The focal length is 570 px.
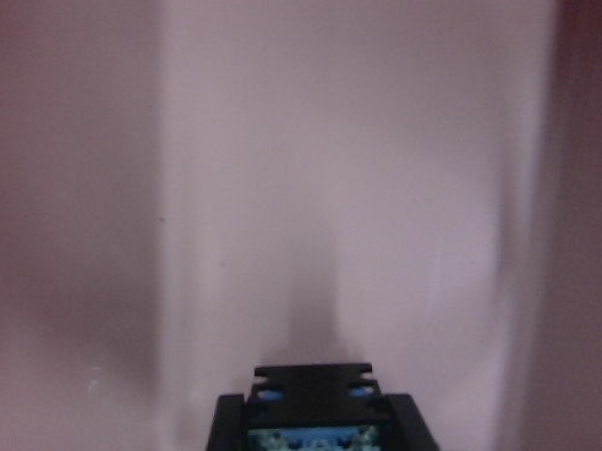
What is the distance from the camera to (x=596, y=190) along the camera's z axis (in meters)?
0.149

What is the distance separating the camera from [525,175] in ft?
0.483

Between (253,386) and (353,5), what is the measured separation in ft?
0.324

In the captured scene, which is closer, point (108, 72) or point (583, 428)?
point (108, 72)

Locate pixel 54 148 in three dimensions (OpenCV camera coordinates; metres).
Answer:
(-0.062, -0.020, 0.141)

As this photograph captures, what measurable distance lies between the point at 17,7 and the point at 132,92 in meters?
0.033

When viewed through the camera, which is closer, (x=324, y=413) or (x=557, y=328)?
(x=324, y=413)

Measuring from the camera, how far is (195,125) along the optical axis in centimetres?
14.1

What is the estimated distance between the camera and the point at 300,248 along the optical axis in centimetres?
14.9

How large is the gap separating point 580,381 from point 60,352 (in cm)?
14.3

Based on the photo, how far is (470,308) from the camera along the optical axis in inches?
6.09

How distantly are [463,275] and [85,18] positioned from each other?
0.378 ft

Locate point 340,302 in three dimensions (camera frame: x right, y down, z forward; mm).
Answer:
(11, 21, 153)

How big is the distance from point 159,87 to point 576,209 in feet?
0.362

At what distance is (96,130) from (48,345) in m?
0.061

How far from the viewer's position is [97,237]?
14.6cm

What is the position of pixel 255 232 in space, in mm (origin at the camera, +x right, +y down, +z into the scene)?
(-12, 2, 148)

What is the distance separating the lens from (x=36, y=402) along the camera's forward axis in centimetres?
15.6

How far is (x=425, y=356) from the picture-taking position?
0.157 metres

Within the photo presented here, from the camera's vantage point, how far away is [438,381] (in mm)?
159

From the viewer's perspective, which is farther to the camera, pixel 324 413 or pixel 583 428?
pixel 583 428
